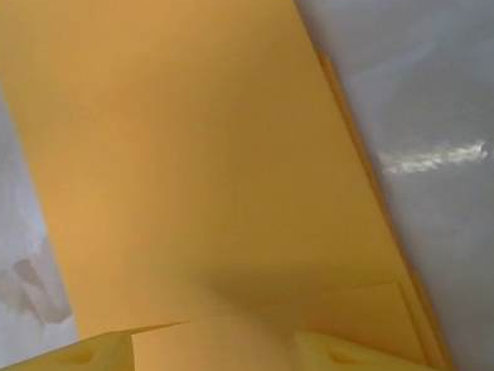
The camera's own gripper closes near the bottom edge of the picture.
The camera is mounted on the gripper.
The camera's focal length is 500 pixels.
the orange paper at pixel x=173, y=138 sideways distance from gripper: left: 9 mm
Hand cam up/down from the tool axis for the orange paper: up
end effector to the orange paper axial: 34 mm
